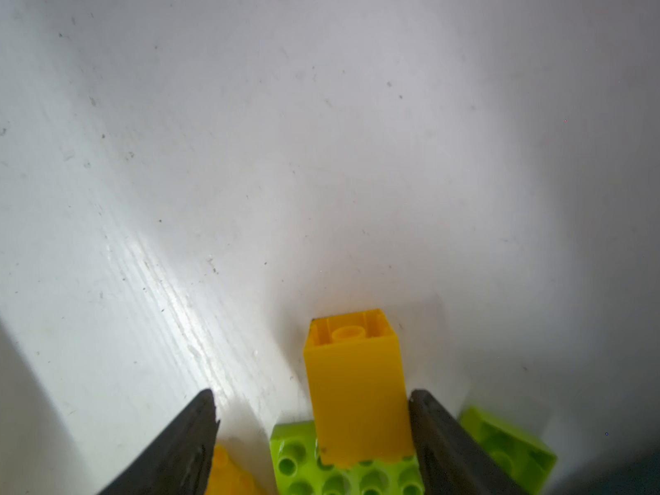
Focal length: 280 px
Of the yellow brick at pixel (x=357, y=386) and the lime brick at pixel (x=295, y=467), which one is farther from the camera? The lime brick
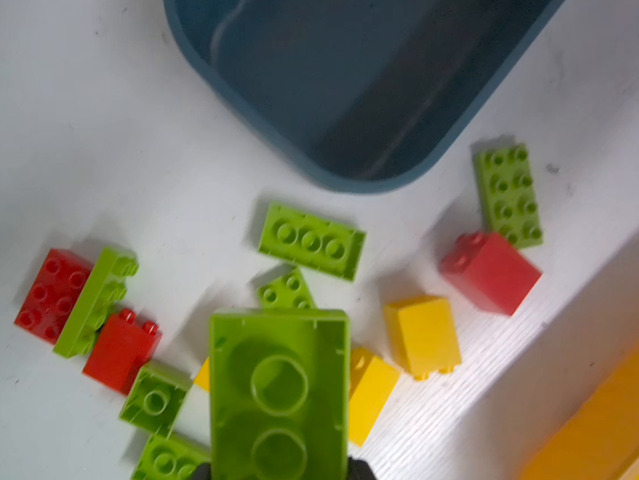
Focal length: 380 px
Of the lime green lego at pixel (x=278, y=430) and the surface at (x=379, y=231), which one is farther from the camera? The surface at (x=379, y=231)
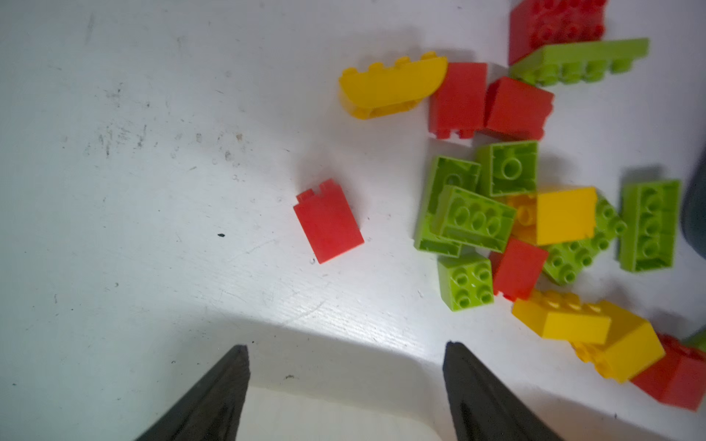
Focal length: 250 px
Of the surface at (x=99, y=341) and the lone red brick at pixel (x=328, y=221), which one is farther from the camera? The surface at (x=99, y=341)
